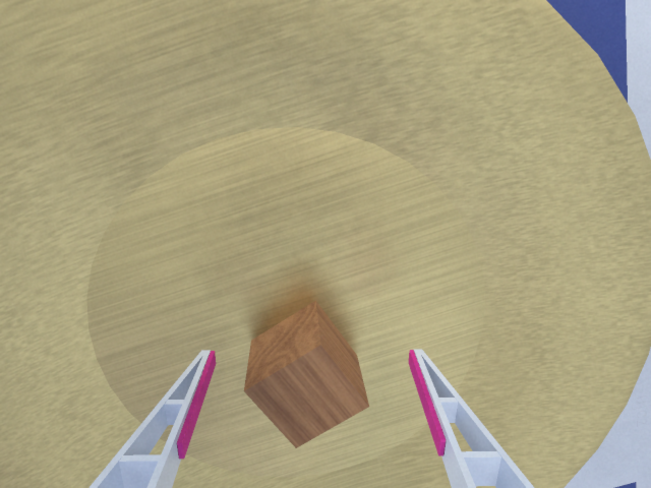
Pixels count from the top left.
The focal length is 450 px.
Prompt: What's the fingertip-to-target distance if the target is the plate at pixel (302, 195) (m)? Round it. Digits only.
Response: 0.05

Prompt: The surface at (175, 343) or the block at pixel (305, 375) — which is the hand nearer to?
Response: block at pixel (305, 375)

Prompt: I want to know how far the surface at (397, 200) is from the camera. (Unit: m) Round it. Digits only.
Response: 0.16

